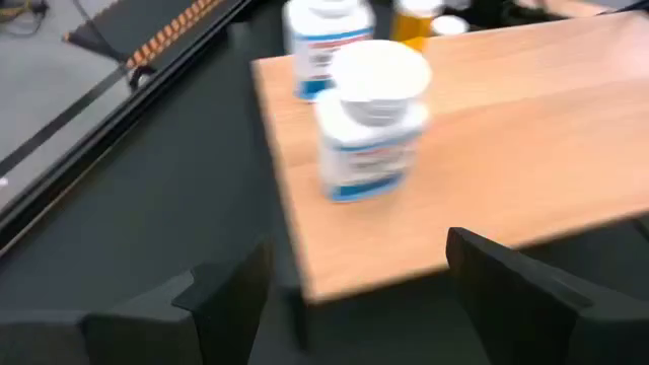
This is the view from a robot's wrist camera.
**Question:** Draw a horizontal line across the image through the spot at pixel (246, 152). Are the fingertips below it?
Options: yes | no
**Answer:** yes

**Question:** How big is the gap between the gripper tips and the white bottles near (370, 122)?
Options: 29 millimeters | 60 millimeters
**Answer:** 60 millimeters

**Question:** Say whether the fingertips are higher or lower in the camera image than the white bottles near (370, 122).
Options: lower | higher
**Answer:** lower

